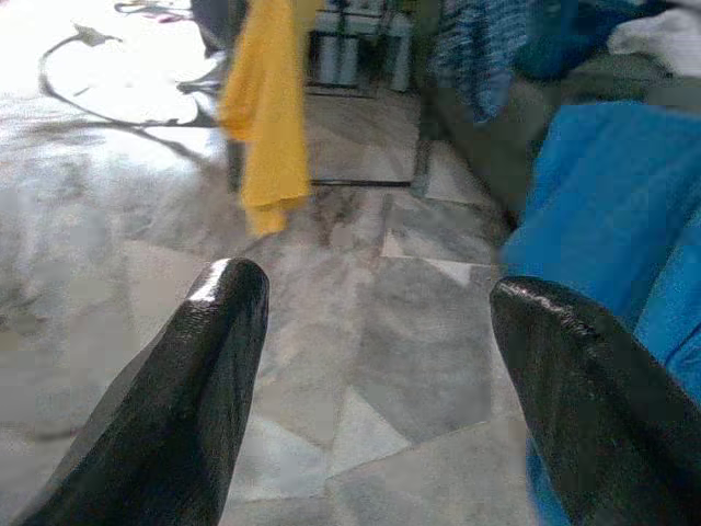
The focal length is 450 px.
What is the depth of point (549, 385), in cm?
7.8
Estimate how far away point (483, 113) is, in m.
0.83
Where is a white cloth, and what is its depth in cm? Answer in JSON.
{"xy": [668, 37], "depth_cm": 91.0}
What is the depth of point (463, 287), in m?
1.15
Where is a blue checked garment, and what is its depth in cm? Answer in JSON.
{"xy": [483, 33], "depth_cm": 70.4}
